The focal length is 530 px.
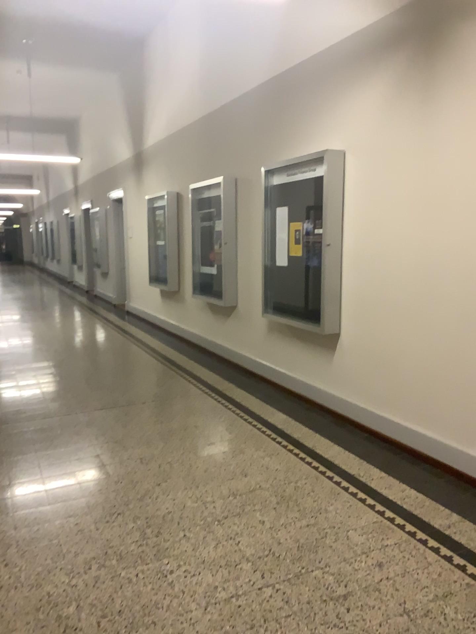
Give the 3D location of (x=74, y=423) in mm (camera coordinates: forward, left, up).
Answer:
(4320, 1327, -927)

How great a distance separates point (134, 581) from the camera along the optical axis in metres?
2.36

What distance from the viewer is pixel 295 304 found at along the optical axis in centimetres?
488

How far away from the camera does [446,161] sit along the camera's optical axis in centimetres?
329

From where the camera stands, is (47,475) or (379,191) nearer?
(47,475)

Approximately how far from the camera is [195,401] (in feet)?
16.3

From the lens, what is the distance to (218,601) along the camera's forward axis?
2.23 m

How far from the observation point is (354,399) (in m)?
4.31

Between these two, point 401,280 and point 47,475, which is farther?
point 401,280

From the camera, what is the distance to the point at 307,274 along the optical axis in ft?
15.4

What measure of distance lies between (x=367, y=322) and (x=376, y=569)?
206cm

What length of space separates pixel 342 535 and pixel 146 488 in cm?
121

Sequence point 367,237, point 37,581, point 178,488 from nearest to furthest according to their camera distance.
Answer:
point 37,581 < point 178,488 < point 367,237

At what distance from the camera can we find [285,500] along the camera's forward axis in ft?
10.0

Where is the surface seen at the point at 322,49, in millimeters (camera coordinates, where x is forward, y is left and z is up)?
(4395, -708, 2165)

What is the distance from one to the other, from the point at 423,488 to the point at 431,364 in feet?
2.68

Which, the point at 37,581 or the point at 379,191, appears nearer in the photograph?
the point at 37,581

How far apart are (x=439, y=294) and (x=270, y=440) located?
63.0 inches

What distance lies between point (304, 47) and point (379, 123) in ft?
4.00

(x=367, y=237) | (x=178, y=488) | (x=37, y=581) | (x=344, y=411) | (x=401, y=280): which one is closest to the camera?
(x=37, y=581)

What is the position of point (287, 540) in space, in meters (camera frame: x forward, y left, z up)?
(2.66, -0.25, -1.15)

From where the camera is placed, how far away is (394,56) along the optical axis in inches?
144

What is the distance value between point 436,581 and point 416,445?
54.8 inches
